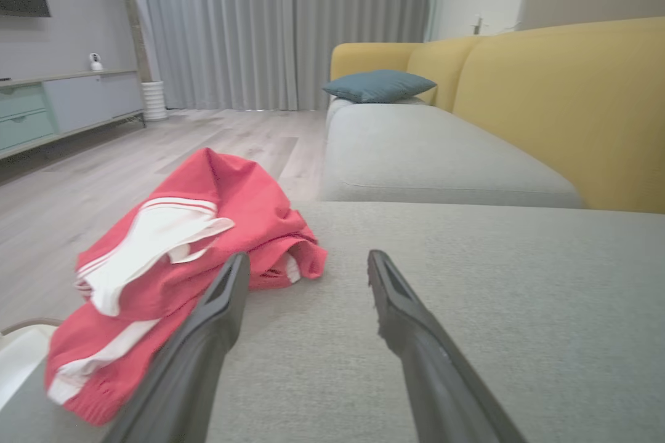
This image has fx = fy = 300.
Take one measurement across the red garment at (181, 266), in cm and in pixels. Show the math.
Real size ≈ 23.2 cm
Opposite edges: (47, 359), (285, 195)
Size in the image = √((285 − 47)² + (359 − 195)²) = 289 px
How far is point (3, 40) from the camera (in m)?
1.76
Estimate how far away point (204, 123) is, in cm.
294.7
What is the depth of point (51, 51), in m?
2.11
